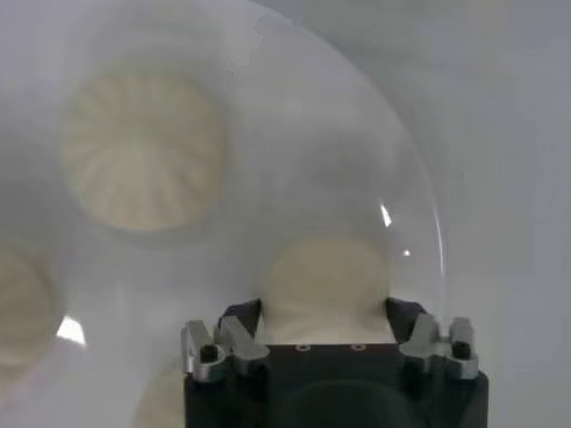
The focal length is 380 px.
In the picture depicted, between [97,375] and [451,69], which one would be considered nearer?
[97,375]

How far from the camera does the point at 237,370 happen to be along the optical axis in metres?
0.15

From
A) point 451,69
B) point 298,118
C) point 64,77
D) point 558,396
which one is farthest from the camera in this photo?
point 558,396

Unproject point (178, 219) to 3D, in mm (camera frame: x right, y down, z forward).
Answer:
(-59, 3, 215)

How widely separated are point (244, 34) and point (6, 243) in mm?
162

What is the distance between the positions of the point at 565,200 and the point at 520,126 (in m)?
0.07

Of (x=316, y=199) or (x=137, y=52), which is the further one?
(x=316, y=199)

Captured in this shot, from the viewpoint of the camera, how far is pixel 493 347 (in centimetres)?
28.1

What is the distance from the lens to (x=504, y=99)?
0.27m

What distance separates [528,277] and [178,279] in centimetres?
25.9

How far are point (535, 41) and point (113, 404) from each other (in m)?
0.37

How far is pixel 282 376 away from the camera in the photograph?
142mm

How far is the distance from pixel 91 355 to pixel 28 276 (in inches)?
2.07

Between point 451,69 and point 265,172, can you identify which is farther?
point 451,69

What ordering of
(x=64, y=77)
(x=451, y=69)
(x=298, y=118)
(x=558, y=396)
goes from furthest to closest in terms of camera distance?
1. (x=558, y=396)
2. (x=451, y=69)
3. (x=298, y=118)
4. (x=64, y=77)

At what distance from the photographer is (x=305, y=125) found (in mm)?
226

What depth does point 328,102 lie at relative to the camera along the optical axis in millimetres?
224

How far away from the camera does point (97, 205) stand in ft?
0.67

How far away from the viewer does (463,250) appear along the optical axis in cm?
26.9

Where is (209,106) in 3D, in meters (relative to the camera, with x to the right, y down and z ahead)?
(-0.041, -0.059, 0.214)

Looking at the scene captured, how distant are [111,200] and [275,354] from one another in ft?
0.39

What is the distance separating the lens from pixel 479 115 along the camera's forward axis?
0.27 meters

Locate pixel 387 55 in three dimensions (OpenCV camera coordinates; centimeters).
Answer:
(6.7, -10.3, 24.8)
